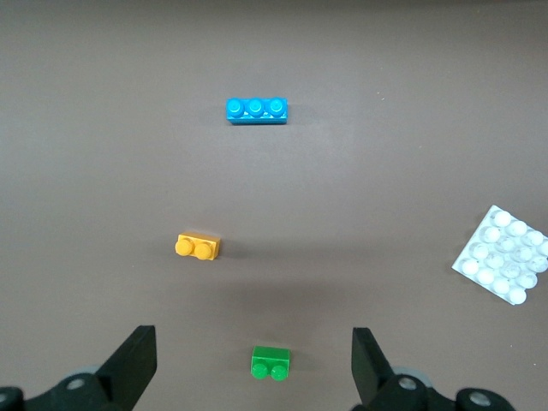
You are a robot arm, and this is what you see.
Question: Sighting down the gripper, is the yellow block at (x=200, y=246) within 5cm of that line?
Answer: no

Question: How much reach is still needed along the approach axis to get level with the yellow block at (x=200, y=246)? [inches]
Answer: 14.1in

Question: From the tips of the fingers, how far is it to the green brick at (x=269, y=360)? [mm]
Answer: 428mm

